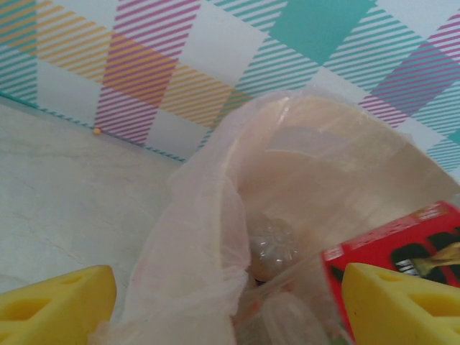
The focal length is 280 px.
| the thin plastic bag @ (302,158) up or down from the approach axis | down |
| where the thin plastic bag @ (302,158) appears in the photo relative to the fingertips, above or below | above |
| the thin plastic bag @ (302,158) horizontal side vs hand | right |
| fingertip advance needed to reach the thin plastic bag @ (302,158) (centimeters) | 15.6 |
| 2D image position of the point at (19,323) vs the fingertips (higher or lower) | lower |
